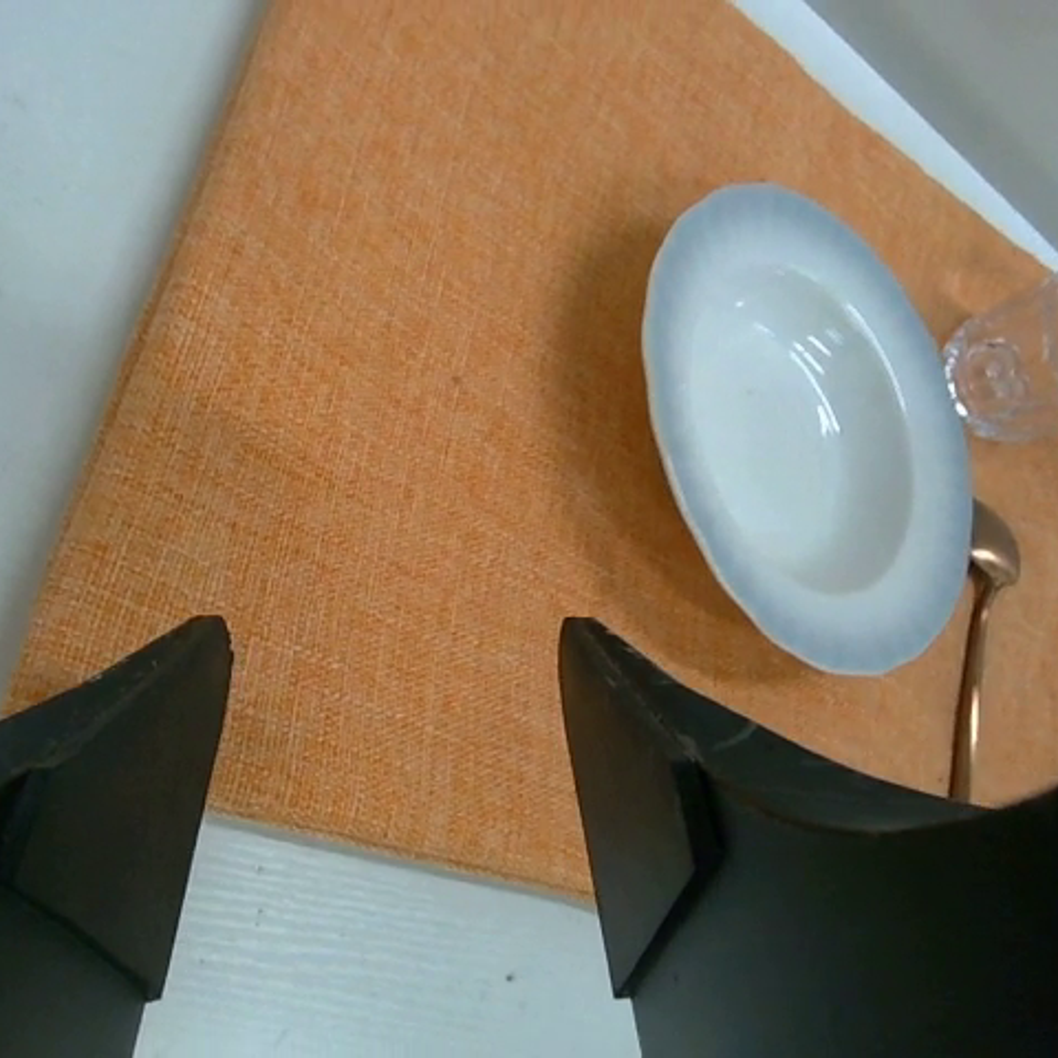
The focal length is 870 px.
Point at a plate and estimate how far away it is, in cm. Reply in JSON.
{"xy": [810, 430], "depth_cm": 34.7}
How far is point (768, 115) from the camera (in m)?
0.371
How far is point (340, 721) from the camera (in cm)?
22.0
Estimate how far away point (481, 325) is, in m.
0.274
